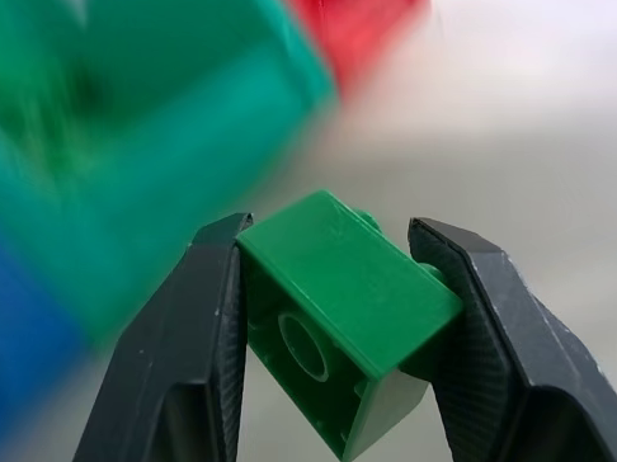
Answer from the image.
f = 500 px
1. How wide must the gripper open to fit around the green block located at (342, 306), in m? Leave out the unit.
0.040
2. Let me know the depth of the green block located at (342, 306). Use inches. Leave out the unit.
2.9
